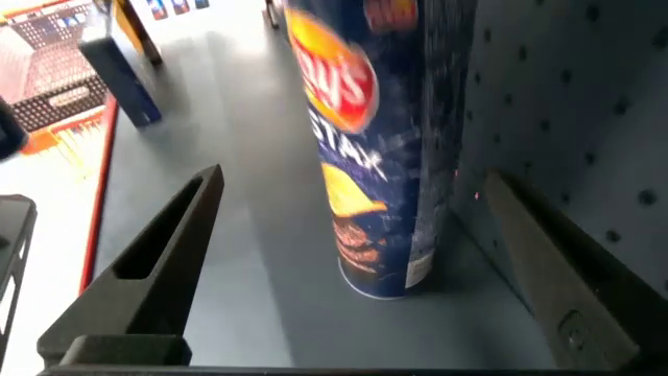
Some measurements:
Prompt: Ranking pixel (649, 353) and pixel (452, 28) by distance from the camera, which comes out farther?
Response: Pixel (452, 28)

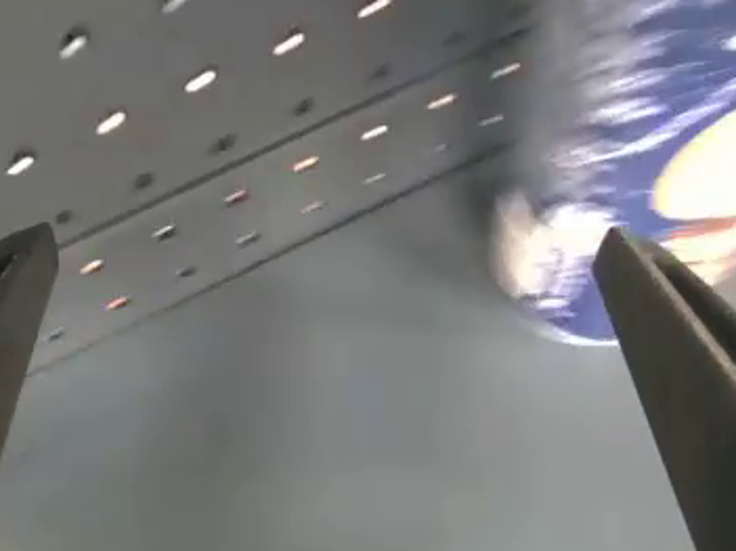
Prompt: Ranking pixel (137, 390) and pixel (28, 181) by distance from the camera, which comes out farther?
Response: Pixel (137, 390)

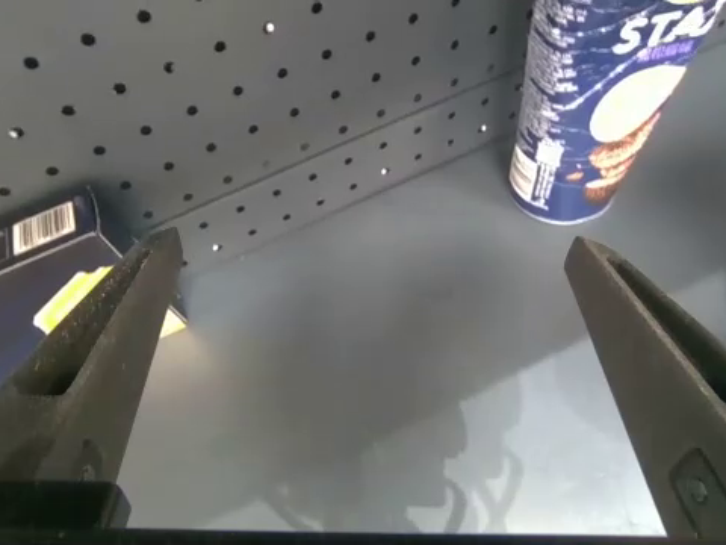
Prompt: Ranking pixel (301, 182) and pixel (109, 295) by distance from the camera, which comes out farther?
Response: Pixel (301, 182)

